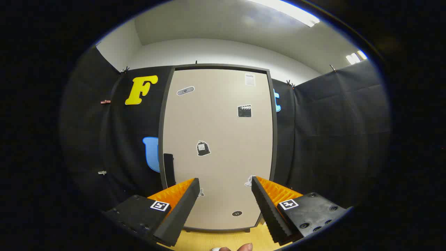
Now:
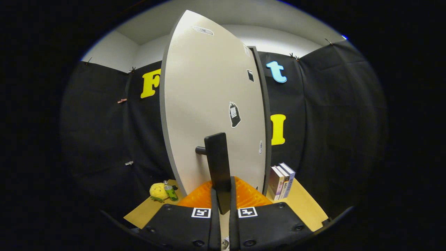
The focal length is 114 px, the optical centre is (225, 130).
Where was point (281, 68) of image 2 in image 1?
[277, 96]
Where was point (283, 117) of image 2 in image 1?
hidden
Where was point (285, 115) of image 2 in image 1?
hidden
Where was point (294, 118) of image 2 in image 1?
[282, 147]
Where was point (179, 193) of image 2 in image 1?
hidden
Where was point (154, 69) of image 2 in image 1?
[146, 75]
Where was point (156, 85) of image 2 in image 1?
[144, 93]
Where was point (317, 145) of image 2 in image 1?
[301, 174]
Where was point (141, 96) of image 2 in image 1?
[126, 102]
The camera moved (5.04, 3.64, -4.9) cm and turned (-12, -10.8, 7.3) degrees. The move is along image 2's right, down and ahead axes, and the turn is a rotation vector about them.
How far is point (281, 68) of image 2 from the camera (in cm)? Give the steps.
Match in image 1: (277, 96)
Lens distortion: too large to triangulate
Depth by eye ≈ 79.9 cm
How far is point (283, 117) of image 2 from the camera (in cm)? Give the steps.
Match in image 1: hidden, so can't triangulate
Depth by eye ≈ 85.1 cm
